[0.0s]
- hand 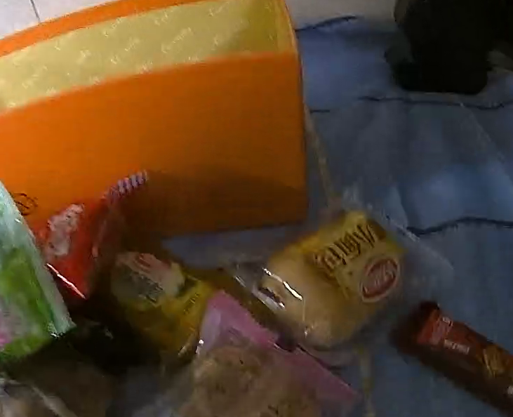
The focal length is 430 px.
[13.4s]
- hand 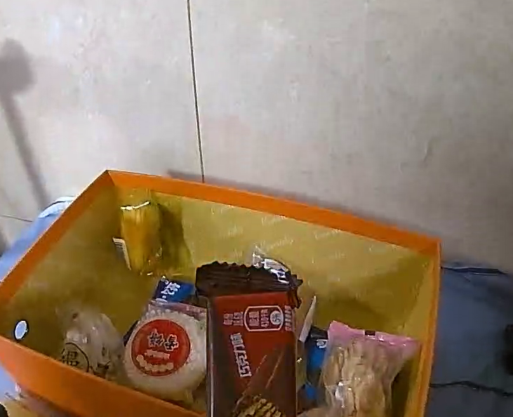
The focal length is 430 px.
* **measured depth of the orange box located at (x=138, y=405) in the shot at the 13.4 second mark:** 23.9 cm
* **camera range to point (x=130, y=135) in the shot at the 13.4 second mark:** 50.4 cm
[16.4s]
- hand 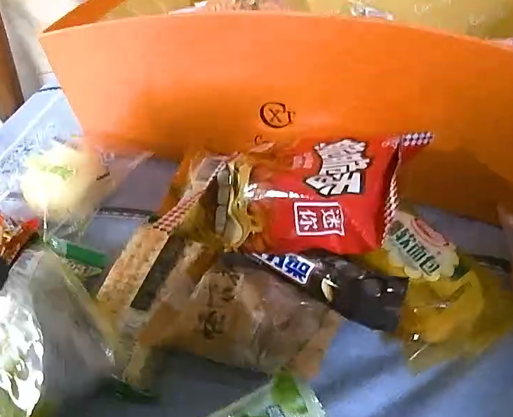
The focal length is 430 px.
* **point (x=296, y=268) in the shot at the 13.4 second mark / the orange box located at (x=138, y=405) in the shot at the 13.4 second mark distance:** 22.6 cm
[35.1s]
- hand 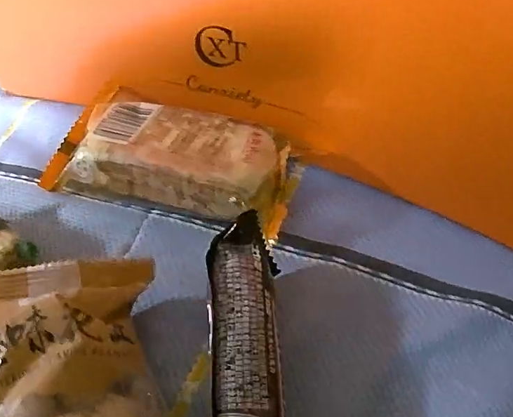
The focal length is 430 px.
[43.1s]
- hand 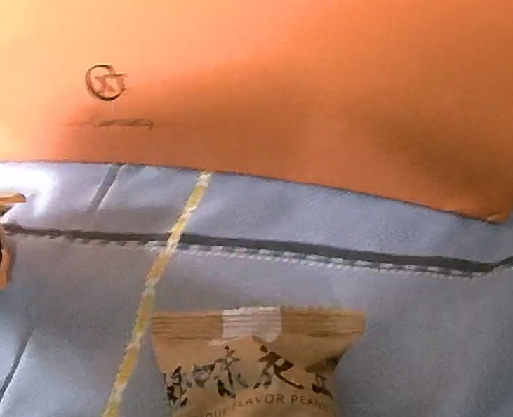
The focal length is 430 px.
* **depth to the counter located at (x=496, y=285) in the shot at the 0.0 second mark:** 22.4 cm
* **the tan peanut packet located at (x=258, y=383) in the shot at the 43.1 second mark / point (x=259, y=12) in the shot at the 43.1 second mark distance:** 12.2 cm
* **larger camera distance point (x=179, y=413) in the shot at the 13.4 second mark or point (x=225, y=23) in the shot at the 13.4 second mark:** point (x=225, y=23) in the shot at the 13.4 second mark
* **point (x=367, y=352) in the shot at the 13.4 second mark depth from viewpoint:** 30.4 cm
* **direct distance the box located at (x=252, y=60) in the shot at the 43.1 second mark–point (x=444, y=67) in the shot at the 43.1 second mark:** 6.9 cm
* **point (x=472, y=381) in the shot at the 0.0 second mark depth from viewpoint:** 17.5 cm
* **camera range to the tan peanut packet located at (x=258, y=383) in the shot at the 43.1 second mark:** 9.9 cm
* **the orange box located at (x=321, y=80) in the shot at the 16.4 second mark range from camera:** 21.2 cm
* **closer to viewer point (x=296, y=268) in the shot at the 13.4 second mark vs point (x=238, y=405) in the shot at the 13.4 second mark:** point (x=238, y=405) in the shot at the 13.4 second mark
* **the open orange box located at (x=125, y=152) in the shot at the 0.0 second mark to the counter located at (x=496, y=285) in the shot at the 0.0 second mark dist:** 22.2 cm
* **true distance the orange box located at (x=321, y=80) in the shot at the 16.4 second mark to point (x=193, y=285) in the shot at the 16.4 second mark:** 11.9 cm
